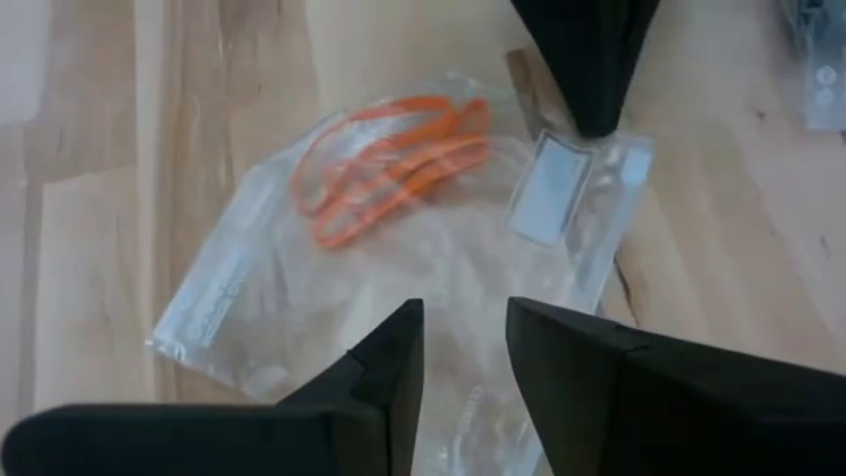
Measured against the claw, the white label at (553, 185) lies right.
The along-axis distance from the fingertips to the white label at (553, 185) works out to 8.6 centimeters.
